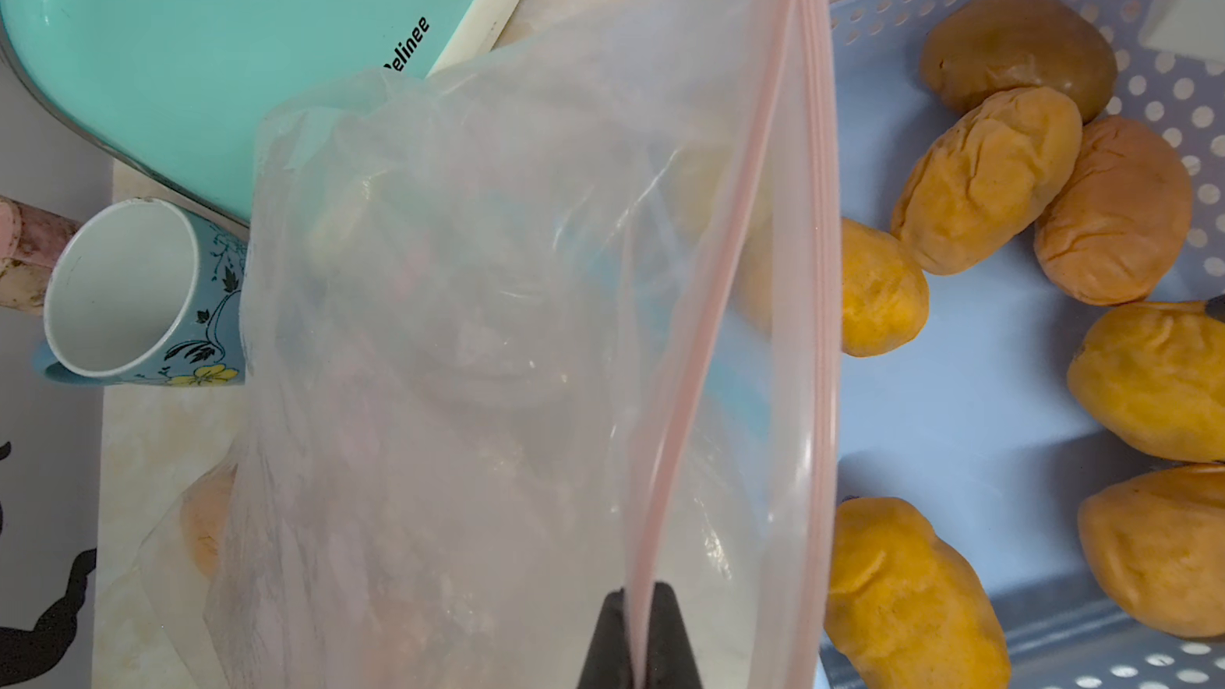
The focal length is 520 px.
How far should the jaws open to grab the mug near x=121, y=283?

85 millimetres

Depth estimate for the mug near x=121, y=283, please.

255 millimetres from the camera.

